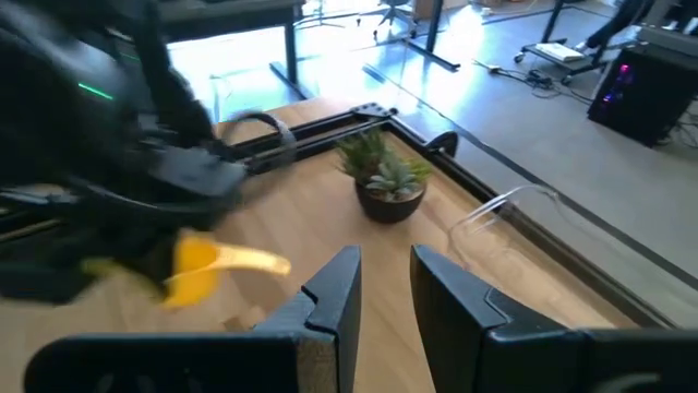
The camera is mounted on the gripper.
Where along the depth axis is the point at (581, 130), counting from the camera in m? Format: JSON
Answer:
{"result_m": 2.52}
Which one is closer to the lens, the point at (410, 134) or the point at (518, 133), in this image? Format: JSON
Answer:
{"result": "point at (410, 134)"}
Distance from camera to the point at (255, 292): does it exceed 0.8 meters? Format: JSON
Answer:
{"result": false}
